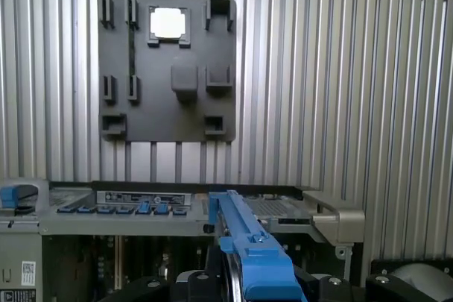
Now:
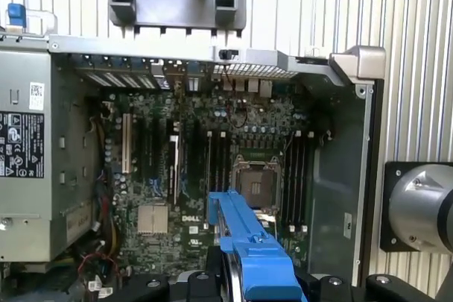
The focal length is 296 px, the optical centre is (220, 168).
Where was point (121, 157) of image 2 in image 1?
[113, 273]
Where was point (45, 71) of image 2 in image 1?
[37, 251]
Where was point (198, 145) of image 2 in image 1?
[188, 259]
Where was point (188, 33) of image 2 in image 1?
[177, 147]
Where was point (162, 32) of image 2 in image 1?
[152, 147]
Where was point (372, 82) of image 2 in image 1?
[352, 244]
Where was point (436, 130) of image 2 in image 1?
[421, 229]
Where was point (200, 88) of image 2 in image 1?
hidden
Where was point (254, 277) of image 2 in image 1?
moved
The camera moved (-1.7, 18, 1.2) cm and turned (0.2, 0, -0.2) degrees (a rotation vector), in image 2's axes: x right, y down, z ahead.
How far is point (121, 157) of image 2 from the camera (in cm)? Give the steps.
Same point in image 1: (113, 273)
Lens distortion: small
With the camera's turn undone = (113, 273) rotated by (-0.2, 0, 0.2) degrees = (112, 274)
Shift in y = 274 - 157 = 117 px
Pixels from centre = 274 - 168 = 106 px
Depth = (focal length * move down - pixels from centre * move ahead) / shift = (296 * 18 - 106 * 1.2) / 117 = (5328 - 127.2) / 117 = 5200.8 / 117 = 44.5 cm
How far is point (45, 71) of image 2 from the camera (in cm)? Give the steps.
Same point in image 1: (37, 251)
Lens distortion: small
With the camera's turn undone = (37, 251) rotated by (-0.2, 0, 0.2) degrees = (37, 251)
Shift in y = 251 - 71 = 180 px
Pixels from centre = 251 - 168 = 83 px
Depth = (focal length * move down - pixels from centre * move ahead) / shift = (296 * 18 - 83 * 1.2) / 180 = (5328 - 99.6) / 180 = 5228.4 / 180 = 29.0 cm
